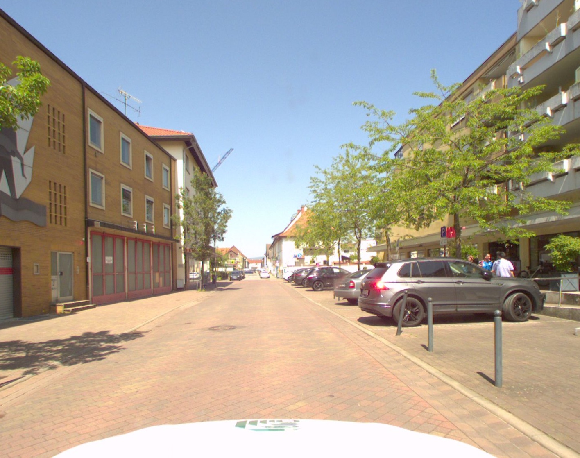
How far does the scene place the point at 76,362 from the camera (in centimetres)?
691

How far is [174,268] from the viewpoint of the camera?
29362 mm

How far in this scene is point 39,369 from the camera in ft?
20.5

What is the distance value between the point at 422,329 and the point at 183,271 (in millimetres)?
23866

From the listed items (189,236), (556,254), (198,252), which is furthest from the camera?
(189,236)

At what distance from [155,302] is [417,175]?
13.3 m

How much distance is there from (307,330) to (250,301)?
384 inches

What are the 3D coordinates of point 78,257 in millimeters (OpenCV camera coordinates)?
(-9237, 1220, 16567)

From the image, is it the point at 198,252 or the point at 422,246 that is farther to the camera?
the point at 422,246

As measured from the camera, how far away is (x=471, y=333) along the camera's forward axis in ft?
27.7

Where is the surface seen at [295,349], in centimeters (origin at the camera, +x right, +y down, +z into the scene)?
(7, 226, 738)

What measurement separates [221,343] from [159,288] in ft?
64.4

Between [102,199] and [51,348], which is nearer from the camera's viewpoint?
[51,348]

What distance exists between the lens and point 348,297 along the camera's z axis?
51.1 feet

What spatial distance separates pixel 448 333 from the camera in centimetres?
838

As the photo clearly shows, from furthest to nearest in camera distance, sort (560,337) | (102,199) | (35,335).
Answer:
(102,199), (35,335), (560,337)

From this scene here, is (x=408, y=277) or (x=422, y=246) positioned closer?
(x=408, y=277)

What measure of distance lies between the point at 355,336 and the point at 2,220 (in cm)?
1178

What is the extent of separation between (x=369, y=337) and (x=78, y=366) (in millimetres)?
5753

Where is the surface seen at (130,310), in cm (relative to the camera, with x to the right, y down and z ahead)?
(-648, 325, 1530)

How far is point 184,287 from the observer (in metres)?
30.1

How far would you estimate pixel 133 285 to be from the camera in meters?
22.0

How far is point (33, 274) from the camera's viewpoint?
13650 mm
